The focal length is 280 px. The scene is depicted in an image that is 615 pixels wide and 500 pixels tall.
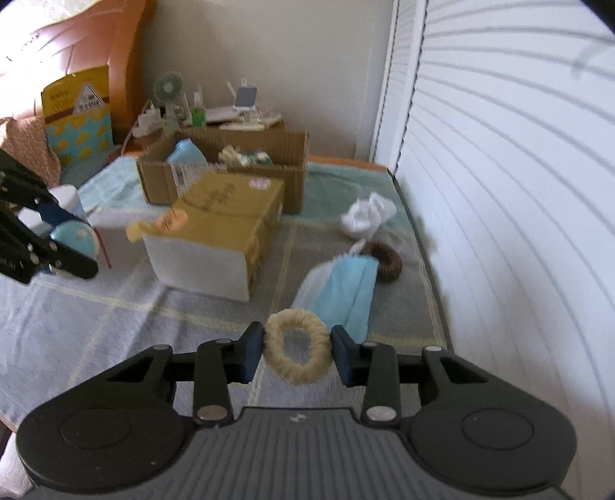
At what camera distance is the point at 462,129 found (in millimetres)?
243

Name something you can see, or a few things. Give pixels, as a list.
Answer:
- fuzzy cream ring [296, 352]

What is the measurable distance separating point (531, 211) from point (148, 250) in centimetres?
29.9

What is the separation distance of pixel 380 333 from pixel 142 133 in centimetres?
95.0

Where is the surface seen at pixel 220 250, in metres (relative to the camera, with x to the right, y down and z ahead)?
(-0.060, -0.010, 0.214)

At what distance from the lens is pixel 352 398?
0.185 metres

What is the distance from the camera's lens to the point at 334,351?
0.118m

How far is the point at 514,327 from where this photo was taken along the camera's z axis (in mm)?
150

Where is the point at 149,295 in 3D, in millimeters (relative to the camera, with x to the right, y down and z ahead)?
(-141, 29, 244)

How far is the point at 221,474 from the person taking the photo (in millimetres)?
39

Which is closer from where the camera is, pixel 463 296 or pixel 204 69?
pixel 463 296

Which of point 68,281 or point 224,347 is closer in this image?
point 224,347

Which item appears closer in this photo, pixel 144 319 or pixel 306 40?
pixel 144 319

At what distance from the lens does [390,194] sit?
42.3 cm

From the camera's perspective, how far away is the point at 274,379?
0.195 metres

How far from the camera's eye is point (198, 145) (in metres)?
0.429

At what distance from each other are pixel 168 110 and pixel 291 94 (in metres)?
0.428

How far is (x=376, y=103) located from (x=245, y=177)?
79.5 centimetres
